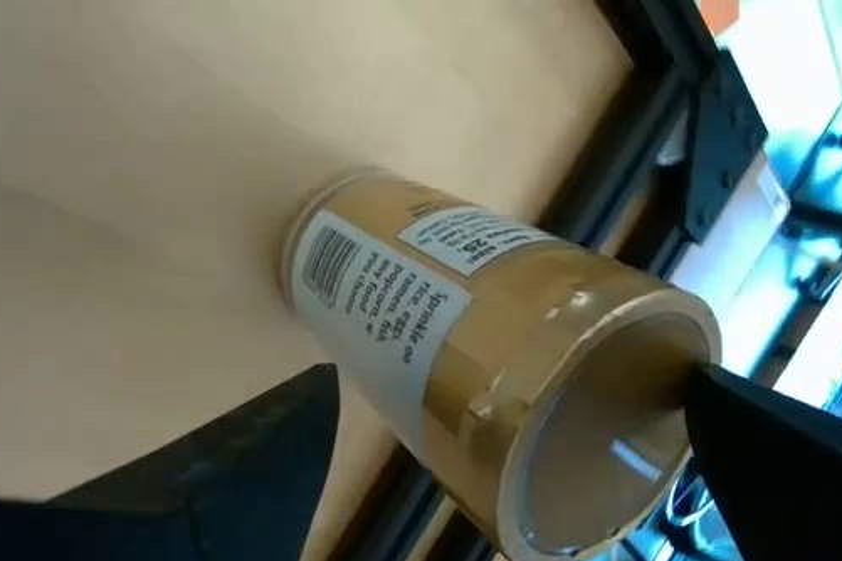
(1) Please find the distance between the tan lid @ column 476, row 361 and the gripper's fingertips. Answer in cm. Format: JSON
Solution: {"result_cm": 1.8}
